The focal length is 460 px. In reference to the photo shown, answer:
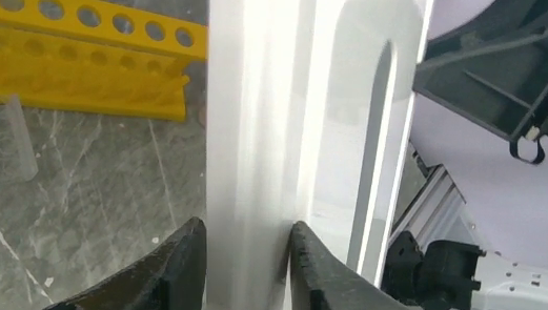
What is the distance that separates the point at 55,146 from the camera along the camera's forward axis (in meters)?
0.449

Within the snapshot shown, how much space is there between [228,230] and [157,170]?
40.3 cm

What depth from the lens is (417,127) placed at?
2.804ft

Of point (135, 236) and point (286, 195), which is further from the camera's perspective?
point (135, 236)

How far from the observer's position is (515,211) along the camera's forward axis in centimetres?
82.4

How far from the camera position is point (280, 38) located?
0.120 metres

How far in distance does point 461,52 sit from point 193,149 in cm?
34.4

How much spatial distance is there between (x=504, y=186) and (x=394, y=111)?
2.196 ft

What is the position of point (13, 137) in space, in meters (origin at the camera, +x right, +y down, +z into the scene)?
(-0.246, -0.017, 0.422)

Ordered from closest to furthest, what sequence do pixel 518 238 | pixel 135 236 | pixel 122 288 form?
pixel 122 288, pixel 135 236, pixel 518 238

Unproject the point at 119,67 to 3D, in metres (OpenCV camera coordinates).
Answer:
(-0.170, -0.096, 0.499)

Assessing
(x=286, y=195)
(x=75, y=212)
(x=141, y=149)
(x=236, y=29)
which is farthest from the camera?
(x=141, y=149)

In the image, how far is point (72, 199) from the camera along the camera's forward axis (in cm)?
44.4

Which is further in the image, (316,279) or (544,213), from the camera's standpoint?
(544,213)

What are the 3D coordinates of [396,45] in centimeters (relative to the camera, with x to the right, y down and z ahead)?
(6.1, -5.4, 22.8)

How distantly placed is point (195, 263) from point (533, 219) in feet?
2.771

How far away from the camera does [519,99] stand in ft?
0.918

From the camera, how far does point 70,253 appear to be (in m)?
0.429

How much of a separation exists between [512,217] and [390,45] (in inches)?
29.14

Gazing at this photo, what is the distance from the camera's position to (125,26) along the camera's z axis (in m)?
0.438

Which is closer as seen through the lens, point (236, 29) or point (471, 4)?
point (236, 29)

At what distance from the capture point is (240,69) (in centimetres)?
11.4

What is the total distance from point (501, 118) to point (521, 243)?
0.679 metres
